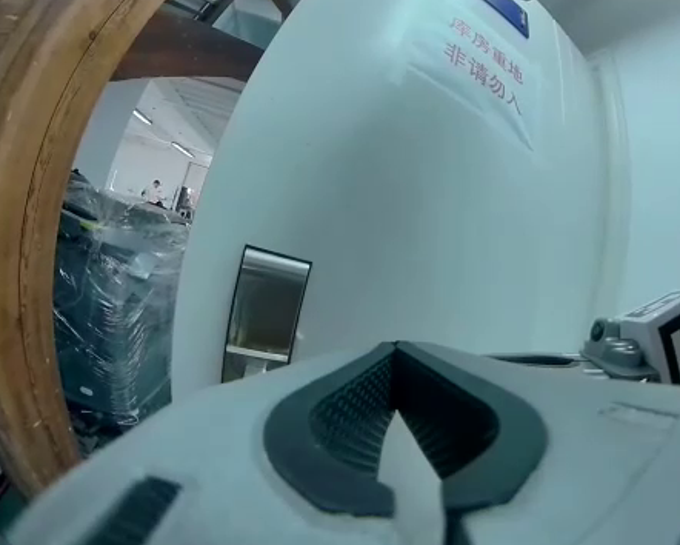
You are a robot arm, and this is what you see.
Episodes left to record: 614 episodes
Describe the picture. A wide-angle view from a gripper shows a white door with a metal plate and a Chinese sign, a wooden frame on the left, and plastic-wrapped items in a room beyond.
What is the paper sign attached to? The paper sign is on the large white door.
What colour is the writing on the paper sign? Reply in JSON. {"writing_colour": "red"}
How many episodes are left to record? There are 614 episodes left to record.
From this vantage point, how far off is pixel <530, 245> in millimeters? Approx. 316 mm
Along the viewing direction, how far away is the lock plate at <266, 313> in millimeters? Approx. 241 mm
